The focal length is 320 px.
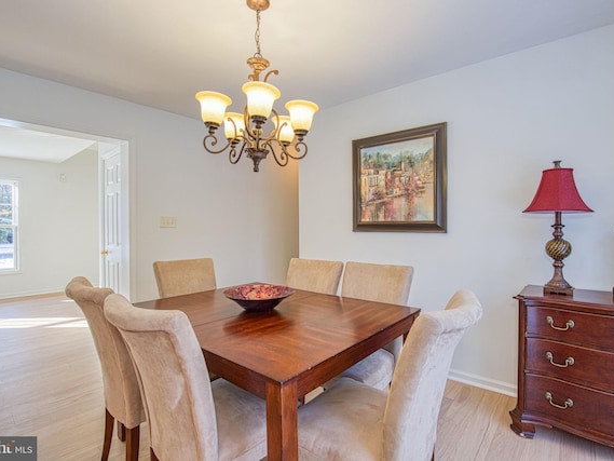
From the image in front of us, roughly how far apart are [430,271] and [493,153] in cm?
101

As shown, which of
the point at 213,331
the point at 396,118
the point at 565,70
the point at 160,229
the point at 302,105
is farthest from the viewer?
the point at 160,229

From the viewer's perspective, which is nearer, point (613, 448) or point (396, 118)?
point (613, 448)

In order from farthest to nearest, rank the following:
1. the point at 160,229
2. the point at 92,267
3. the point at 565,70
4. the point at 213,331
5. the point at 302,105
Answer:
1. the point at 92,267
2. the point at 160,229
3. the point at 565,70
4. the point at 302,105
5. the point at 213,331

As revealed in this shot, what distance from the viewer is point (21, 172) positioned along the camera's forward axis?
18.4 ft

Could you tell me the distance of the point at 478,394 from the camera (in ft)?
7.55

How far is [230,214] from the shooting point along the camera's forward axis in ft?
13.0

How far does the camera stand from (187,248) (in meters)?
3.55

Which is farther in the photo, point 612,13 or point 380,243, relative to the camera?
point 380,243

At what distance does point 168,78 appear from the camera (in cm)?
260

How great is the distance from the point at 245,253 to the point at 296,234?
3.22ft

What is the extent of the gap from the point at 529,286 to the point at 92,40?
3.23 m

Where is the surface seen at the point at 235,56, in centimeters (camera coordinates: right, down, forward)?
(-50, -122, 227)

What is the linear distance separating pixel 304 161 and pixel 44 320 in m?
3.95

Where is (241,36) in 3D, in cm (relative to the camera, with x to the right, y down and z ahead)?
(-41, -122, 202)

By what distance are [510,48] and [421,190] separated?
43.9 inches

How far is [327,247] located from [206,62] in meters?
1.96

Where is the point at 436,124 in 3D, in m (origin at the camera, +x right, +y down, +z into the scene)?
(1.04, -0.84, 2.57)

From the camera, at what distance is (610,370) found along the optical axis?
1600 mm

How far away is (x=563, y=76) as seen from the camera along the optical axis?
6.83 feet

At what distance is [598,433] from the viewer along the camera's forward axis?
5.31ft

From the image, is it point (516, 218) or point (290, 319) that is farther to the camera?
point (516, 218)

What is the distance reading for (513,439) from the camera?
180 cm
